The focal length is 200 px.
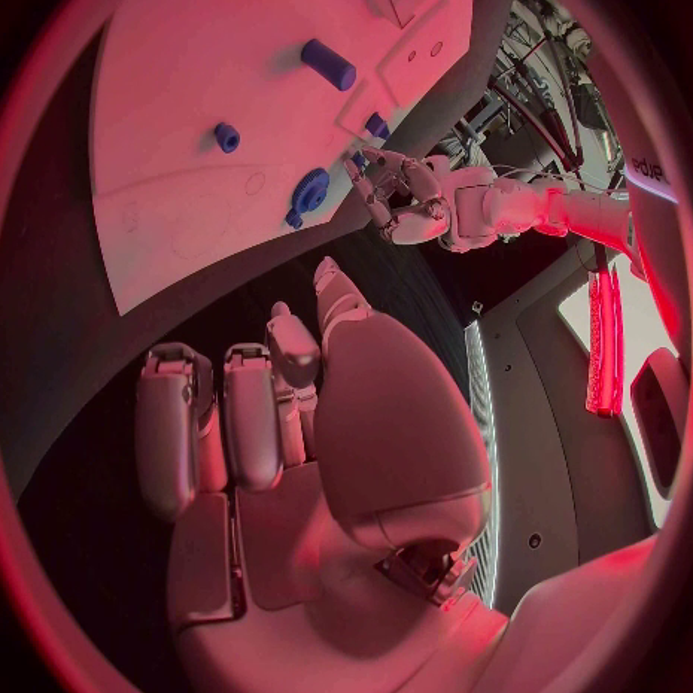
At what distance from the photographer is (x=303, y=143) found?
163 mm

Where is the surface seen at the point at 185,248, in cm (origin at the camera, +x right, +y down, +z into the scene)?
(-15.1, -7.4, 14.3)

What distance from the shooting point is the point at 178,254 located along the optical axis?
0.139 m

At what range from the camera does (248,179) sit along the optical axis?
14.8 centimetres

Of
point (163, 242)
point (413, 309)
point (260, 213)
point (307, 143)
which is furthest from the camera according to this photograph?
point (413, 309)

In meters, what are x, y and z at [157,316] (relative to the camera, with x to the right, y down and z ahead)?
(-0.227, -0.028, 0.174)

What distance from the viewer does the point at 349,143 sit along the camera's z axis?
219mm

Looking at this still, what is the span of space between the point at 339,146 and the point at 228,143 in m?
0.177

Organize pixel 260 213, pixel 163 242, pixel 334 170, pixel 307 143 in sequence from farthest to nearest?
1. pixel 334 170
2. pixel 260 213
3. pixel 307 143
4. pixel 163 242

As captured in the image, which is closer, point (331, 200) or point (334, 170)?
point (334, 170)

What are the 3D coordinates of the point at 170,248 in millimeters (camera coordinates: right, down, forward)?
(-154, -69, 126)

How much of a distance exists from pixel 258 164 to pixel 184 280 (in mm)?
141

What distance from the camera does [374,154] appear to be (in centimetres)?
22.4

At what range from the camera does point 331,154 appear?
21.3 centimetres

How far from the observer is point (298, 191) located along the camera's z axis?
220mm

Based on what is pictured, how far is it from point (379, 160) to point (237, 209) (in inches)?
7.51

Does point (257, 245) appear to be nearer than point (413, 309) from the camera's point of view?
Yes

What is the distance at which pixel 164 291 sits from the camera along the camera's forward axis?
16.4 centimetres

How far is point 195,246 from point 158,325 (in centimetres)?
11.0

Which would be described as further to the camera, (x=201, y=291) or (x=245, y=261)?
(x=245, y=261)

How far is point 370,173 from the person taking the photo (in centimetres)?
36.7

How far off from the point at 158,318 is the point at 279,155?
0.678 feet

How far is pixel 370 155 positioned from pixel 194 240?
9.29 inches
